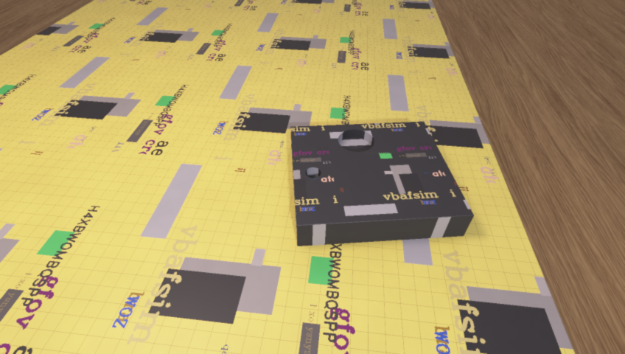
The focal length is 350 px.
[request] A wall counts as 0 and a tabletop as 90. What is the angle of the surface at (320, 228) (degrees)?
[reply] 1 deg
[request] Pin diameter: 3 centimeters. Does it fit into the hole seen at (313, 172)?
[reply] No
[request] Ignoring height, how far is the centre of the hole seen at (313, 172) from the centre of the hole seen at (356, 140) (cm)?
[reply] 9 centimeters
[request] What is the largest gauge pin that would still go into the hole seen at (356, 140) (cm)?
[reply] 5 centimeters
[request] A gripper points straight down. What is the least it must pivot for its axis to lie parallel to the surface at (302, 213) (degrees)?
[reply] 90 deg
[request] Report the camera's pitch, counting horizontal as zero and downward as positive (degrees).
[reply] 44 deg
